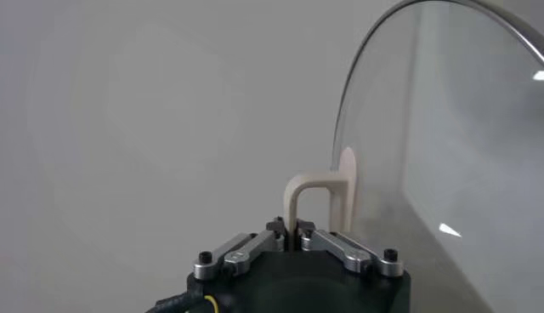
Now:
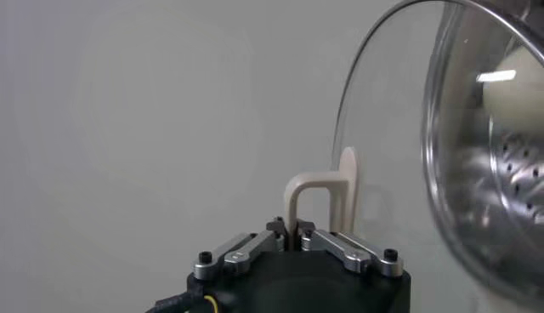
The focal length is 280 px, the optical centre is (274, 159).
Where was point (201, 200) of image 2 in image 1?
[133, 47]
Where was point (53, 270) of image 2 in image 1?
[13, 156]
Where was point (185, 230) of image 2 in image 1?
[127, 83]
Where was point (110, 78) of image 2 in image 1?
out of view
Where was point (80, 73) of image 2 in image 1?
out of view
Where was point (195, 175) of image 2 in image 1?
[120, 19]
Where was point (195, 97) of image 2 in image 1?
out of view
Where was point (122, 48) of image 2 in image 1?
out of view
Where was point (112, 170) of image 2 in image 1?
[31, 33]
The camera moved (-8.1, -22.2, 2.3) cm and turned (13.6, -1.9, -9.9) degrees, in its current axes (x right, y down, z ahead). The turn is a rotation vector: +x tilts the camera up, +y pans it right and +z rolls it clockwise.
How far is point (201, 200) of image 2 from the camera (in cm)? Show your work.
In image 1: (133, 47)
Lens distortion: small
Corrected for the turn = (133, 47) rotated by (-13.6, 1.9, 9.9) degrees = (168, 100)
Disparity in y = 100 - 200 = -100 px
Pixels from centre = 100 - 159 = -59 px
Depth = (focal length * move down - pixels from centre * move ahead) / disparity = (280 * (-22.2) - (-59) * 2.3) / (-100) = (-6216 - (-135.7)) / (-100) = -6080.3 / (-100) = 60.8 cm
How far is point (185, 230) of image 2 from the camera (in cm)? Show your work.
In image 1: (127, 83)
Lens distortion: small
Corrected for the turn = (127, 83) rotated by (-13.6, 1.9, 9.9) degrees = (153, 130)
Disparity in y = 130 - 230 = -100 px
Pixels from centre = 130 - 159 = -29 px
Depth = (focal length * move down - pixels from centre * move ahead) / disparity = (280 * (-22.2) - (-29) * 2.3) / (-100) = (-6216 - (-66.7)) / (-100) = -6149.3 / (-100) = 61.5 cm
